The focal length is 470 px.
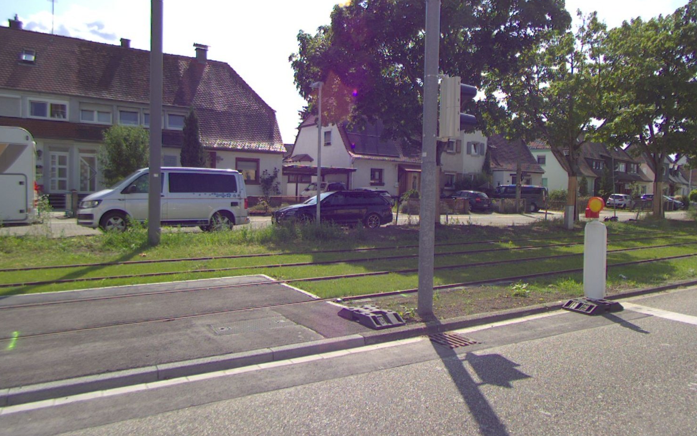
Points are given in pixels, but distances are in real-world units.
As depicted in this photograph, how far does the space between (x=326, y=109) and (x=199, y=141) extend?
26.4ft

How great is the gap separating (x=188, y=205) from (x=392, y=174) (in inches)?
894

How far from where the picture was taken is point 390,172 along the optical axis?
114ft

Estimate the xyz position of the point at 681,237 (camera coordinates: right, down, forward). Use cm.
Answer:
(1269, 72, 1776)

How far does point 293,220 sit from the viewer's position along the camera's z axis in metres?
13.4

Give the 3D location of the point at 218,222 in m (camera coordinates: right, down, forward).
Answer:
(-4.05, 0.12, 14.49)

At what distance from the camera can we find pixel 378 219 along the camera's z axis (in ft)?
57.3

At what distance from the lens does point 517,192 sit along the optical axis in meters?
34.5

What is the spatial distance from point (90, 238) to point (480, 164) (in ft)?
114

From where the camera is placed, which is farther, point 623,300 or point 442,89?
point 623,300

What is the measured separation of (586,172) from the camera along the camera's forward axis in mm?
51897

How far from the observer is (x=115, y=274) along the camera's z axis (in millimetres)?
7954

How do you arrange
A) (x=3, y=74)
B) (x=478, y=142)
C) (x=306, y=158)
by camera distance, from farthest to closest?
(x=478, y=142) > (x=306, y=158) > (x=3, y=74)

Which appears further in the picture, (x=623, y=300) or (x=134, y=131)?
(x=134, y=131)

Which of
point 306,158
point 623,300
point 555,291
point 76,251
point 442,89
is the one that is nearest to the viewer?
point 442,89

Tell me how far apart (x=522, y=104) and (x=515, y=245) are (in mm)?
10154

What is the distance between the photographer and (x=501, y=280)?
8.62m

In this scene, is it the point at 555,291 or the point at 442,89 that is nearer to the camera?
the point at 442,89

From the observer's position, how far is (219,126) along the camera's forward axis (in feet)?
93.4

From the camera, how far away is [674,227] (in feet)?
73.5

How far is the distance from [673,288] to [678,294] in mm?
498

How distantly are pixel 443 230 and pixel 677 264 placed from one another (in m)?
7.26

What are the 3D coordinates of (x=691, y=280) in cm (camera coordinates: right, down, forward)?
(638, 112, 871)
